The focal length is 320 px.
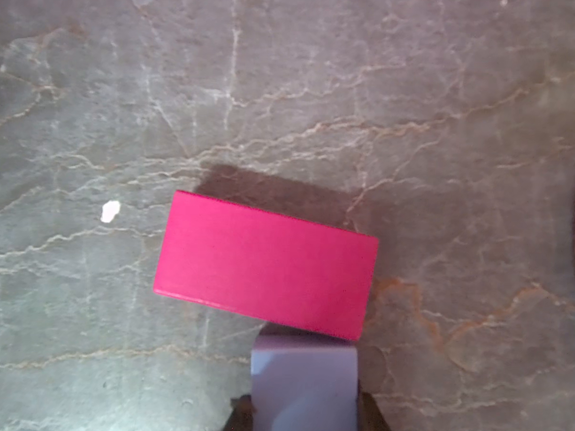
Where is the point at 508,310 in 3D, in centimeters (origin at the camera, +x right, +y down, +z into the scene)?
(7.5, 3.0, 10.4)

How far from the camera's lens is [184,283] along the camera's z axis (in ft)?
0.30

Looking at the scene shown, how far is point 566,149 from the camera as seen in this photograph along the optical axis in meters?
0.11

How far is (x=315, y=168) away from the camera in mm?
109

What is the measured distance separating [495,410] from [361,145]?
9.4cm

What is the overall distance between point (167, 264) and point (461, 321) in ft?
0.31

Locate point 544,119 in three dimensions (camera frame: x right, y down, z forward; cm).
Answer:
(8.9, -3.1, 11.0)

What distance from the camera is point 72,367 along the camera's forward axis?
103 millimetres

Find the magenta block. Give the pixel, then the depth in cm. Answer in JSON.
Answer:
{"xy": [265, 263], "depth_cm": 9.2}

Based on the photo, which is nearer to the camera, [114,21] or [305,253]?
[305,253]

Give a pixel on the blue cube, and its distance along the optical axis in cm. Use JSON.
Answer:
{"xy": [303, 370], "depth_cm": 8.8}

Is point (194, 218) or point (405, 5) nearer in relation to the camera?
point (194, 218)

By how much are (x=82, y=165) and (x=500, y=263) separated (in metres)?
0.14

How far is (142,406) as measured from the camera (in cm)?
10.2

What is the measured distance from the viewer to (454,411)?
0.331 feet

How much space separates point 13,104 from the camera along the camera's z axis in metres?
0.11

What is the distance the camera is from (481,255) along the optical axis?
0.11 m

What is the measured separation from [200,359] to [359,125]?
89mm
